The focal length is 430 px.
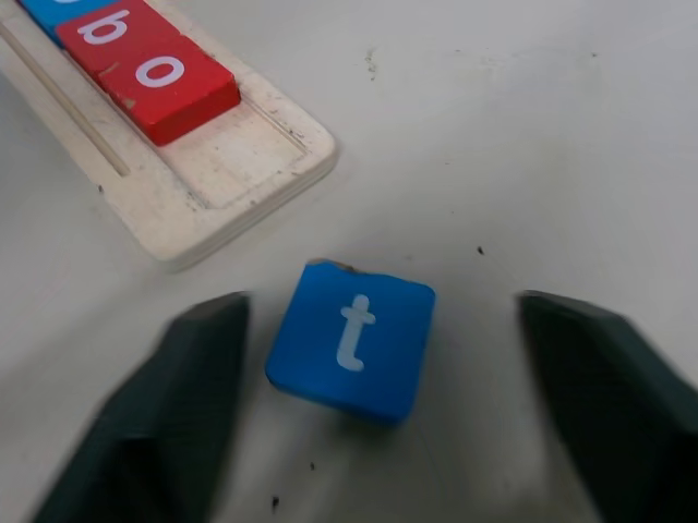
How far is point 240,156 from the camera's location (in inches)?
5.12

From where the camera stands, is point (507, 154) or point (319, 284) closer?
point (319, 284)

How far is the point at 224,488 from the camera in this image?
0.086 meters

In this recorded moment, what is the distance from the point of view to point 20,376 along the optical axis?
0.098m

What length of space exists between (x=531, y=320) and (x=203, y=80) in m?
0.116

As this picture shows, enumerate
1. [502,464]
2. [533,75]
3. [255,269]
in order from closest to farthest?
[502,464]
[255,269]
[533,75]

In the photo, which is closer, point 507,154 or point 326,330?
point 326,330

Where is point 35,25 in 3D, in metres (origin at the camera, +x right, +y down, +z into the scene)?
(-0.112, -0.087, 0.154)

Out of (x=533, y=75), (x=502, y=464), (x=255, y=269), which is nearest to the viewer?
(x=502, y=464)

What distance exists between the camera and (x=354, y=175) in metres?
0.128

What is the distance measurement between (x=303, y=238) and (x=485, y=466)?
2.76 inches

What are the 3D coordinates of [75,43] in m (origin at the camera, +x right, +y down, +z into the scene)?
(-0.090, -0.074, 0.142)

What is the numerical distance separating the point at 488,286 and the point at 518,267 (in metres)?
0.011

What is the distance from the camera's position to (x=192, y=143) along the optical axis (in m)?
0.133

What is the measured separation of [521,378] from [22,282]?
12.7cm

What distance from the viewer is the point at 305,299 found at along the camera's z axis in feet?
0.320

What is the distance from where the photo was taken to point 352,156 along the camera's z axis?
13.2 centimetres

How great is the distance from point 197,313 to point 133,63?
10.0 cm

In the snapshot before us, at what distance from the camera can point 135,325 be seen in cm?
10.5

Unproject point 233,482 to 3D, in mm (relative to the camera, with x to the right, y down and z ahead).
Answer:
(-22, 45, 87)

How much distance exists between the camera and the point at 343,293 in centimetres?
9.8

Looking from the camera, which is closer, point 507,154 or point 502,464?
point 502,464

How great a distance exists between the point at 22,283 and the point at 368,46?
5.42 inches
